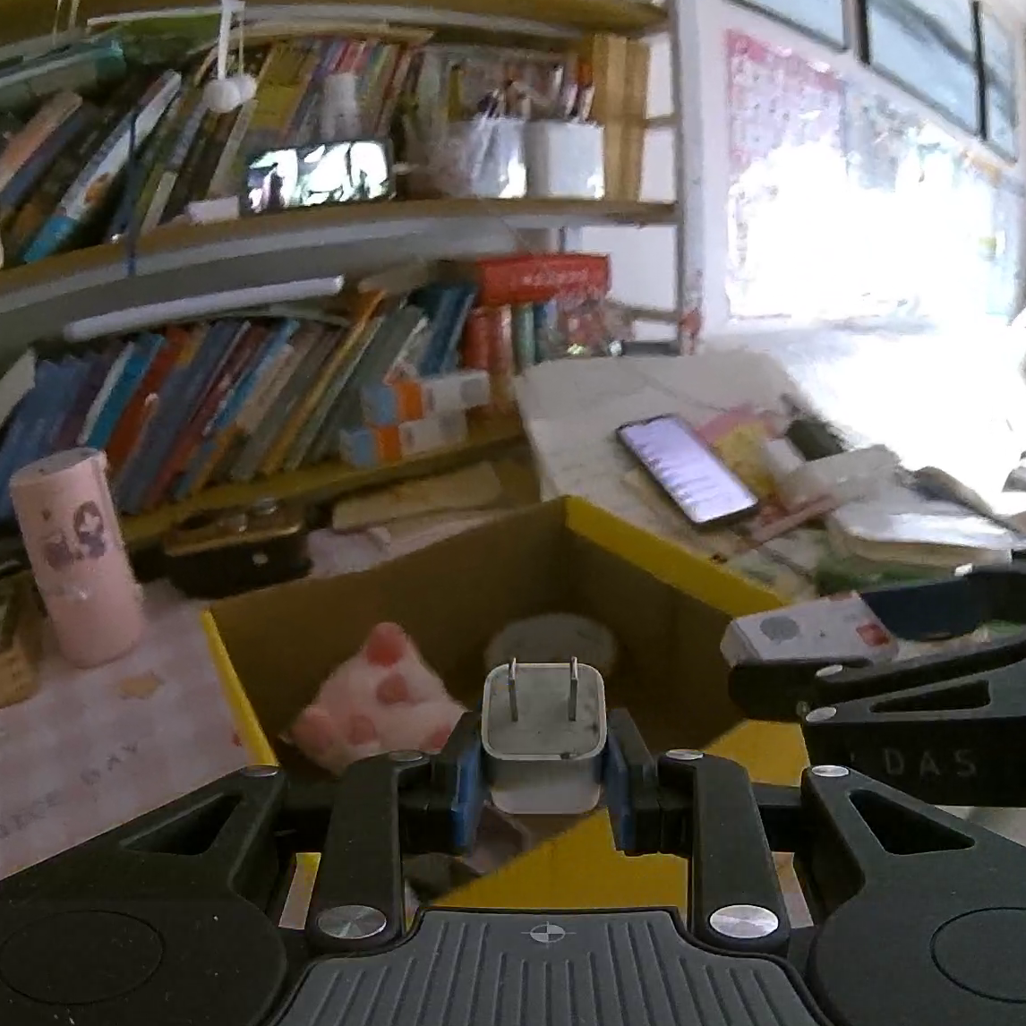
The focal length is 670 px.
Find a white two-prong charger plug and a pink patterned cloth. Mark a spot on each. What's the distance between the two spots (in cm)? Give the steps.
White two-prong charger plug: at (544, 731), depth ≈ 13.2 cm
Pink patterned cloth: at (12, 781), depth ≈ 32.7 cm
Gap in the image plane ≈ 38.2 cm
Depth gap = 32.7 - 13.2 = 19.5 cm
Distance = sqrt(gap in the image plane^2 + depth gap^2) = sqrt(38.2^2 + 19.5^2) = 42.9 cm
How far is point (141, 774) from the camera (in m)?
0.348
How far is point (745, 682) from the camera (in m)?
0.194
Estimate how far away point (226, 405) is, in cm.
64.5
